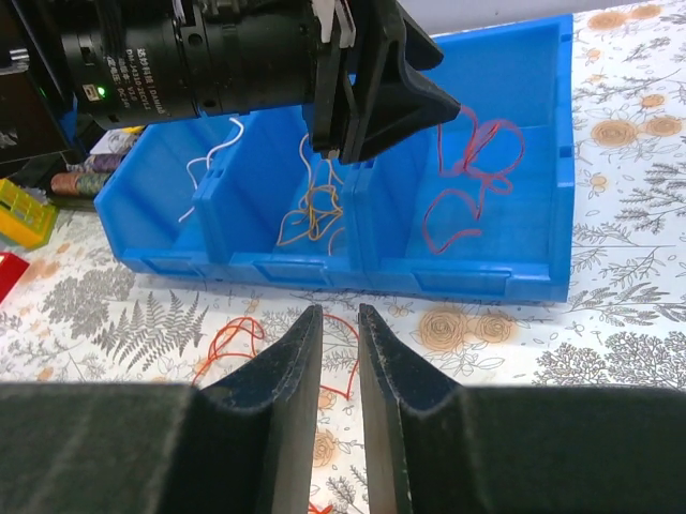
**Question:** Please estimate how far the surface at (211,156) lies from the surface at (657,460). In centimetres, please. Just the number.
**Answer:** 44.1

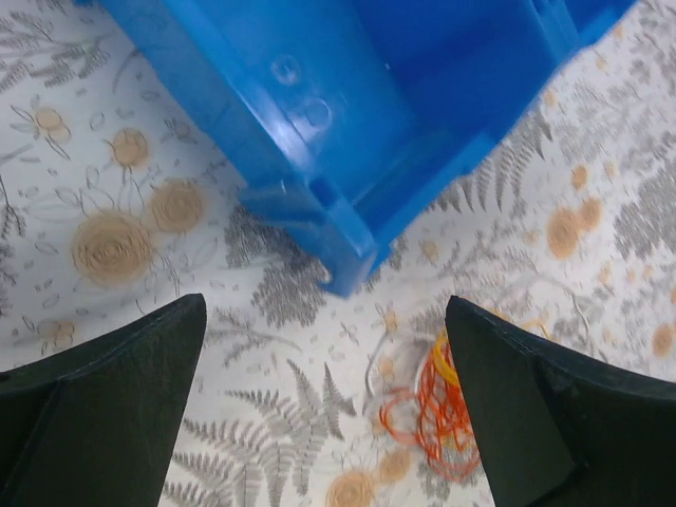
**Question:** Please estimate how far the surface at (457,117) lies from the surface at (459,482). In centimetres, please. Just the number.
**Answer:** 29.6

